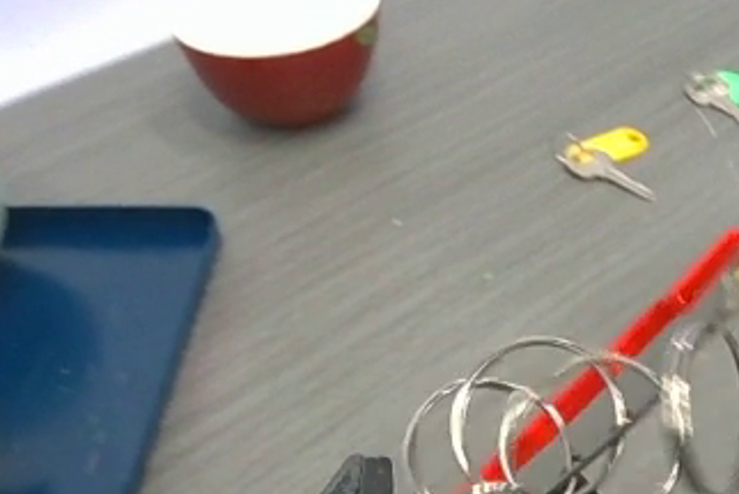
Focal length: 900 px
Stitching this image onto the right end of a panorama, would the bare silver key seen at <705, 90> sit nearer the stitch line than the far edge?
No

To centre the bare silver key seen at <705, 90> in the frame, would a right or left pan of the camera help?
Right

